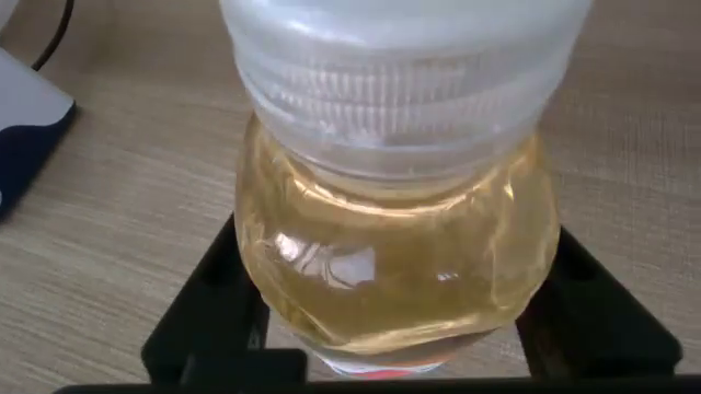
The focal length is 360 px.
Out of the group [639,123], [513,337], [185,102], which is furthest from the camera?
[185,102]

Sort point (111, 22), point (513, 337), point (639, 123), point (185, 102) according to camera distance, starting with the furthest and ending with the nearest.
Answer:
point (111, 22) > point (185, 102) > point (639, 123) > point (513, 337)

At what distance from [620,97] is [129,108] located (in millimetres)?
347

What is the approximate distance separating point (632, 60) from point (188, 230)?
0.316 m

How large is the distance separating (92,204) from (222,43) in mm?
158

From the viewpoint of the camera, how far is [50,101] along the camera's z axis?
0.241 m

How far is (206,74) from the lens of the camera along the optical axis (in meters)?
0.279

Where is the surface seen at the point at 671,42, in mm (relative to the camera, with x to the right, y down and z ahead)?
(222, -106, 247)

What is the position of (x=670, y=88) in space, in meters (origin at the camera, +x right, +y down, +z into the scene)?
(0.207, -0.070, 0.231)

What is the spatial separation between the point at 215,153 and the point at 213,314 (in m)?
0.190

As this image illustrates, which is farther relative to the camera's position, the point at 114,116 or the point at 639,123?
the point at 114,116

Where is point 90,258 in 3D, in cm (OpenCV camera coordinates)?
(-16.2, 4.0, 22.0)

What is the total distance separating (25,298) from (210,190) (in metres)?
0.125

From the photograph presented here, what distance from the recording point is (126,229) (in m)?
0.226

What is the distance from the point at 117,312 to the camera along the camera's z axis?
203 millimetres

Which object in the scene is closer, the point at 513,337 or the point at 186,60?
the point at 513,337

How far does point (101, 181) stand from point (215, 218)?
0.093 m

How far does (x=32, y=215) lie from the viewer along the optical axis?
0.238 metres

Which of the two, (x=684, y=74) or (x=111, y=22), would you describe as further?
(x=111, y=22)

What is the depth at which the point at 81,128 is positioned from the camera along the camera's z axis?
268 millimetres

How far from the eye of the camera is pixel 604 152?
0.709 feet

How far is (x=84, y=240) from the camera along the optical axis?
0.226m

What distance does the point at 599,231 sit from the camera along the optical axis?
19.6 centimetres
